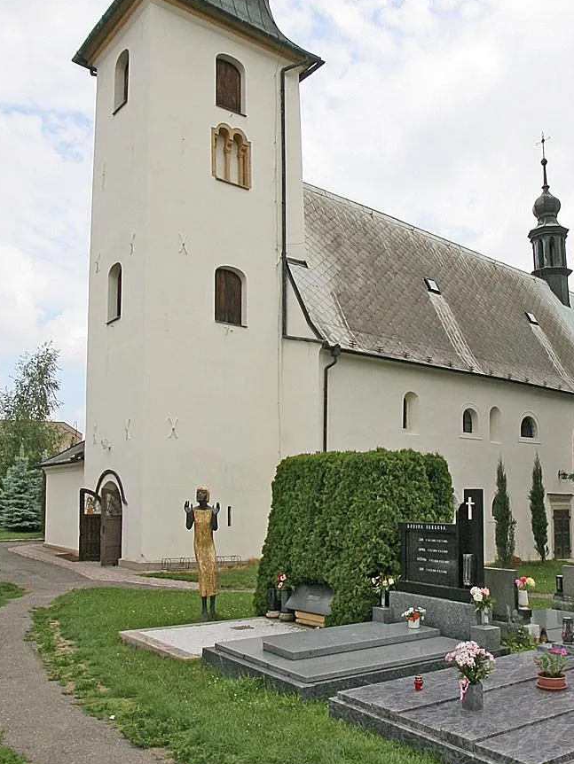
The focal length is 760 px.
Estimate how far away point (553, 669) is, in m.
6.160
